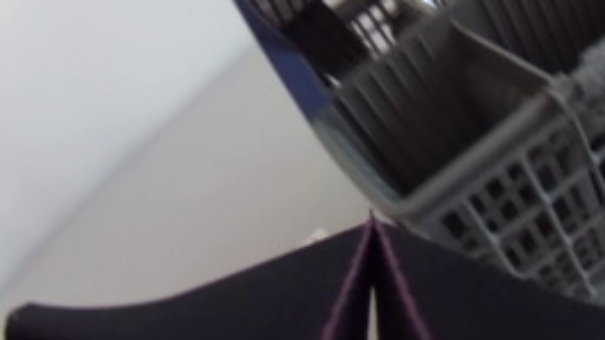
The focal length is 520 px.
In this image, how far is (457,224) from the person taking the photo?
0.436 ft

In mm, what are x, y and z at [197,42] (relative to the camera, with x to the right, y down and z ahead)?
(-136, -158, 635)

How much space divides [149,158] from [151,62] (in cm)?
12.2

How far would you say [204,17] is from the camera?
62.6 centimetres

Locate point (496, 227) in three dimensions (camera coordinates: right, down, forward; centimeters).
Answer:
(5.3, 1.7, 13.5)

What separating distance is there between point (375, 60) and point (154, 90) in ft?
1.664

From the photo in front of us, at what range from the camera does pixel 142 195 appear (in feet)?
1.776

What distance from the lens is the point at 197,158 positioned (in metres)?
0.518

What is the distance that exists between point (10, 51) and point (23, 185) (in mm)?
173

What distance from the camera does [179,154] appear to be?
554 mm

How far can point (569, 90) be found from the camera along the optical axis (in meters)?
0.117

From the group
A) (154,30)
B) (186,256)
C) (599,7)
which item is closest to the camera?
(599,7)

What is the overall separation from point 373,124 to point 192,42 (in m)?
0.494

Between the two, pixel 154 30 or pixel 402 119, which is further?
pixel 154 30

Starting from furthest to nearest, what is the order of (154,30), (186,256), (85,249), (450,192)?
(154,30)
(85,249)
(186,256)
(450,192)

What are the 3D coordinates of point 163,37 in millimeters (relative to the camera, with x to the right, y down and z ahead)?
(-177, -160, 616)

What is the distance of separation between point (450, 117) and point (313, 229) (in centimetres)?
15.8

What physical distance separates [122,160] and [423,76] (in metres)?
0.546

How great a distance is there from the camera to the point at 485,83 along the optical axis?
18.0cm

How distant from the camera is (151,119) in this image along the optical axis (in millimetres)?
648

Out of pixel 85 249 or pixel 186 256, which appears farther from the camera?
pixel 85 249

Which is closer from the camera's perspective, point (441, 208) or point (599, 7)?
point (441, 208)

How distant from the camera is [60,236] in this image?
62.1cm
